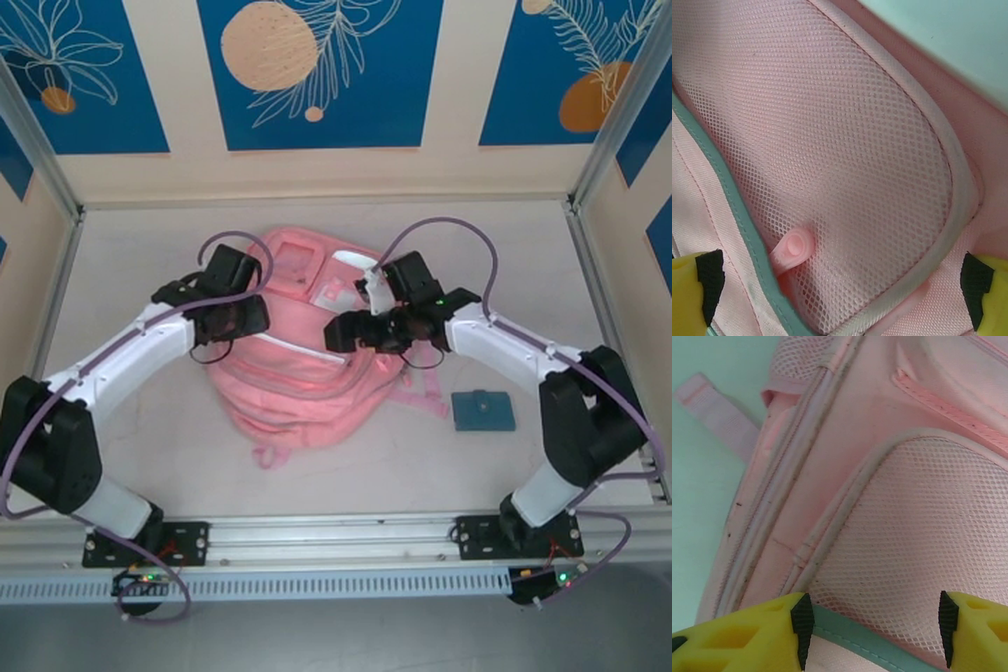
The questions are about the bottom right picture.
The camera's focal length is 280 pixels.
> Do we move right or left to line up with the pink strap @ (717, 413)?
left
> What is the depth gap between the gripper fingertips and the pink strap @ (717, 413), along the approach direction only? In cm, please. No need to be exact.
14 centimetres
